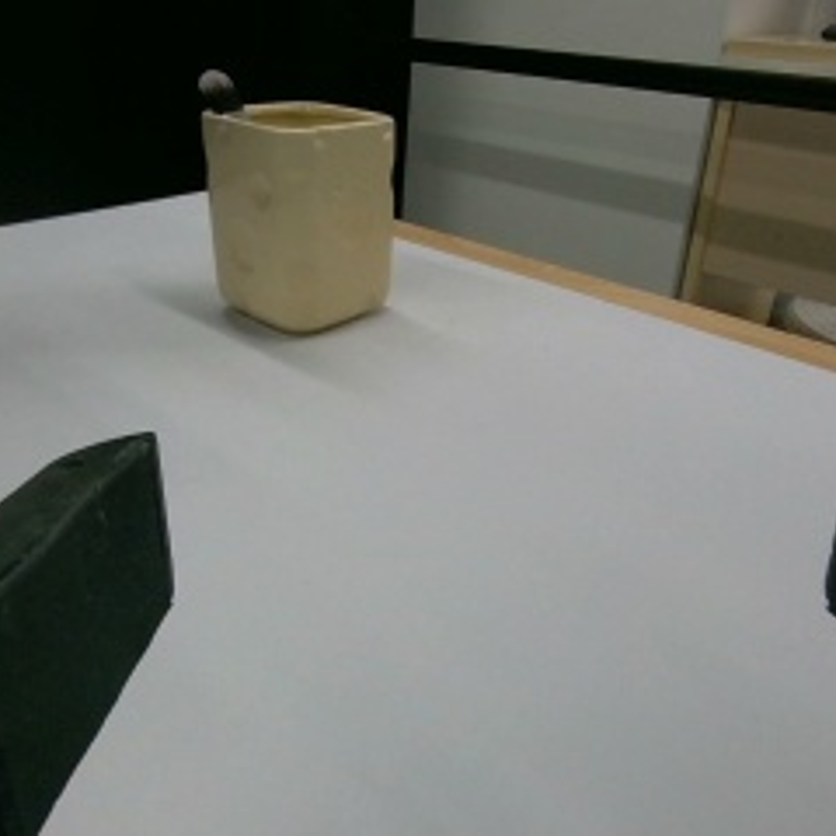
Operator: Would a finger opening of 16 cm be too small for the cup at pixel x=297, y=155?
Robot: No
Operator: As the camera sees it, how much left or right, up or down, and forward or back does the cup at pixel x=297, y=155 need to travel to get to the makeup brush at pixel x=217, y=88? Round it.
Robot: 5 cm to the left, 5 cm up and 4 cm forward
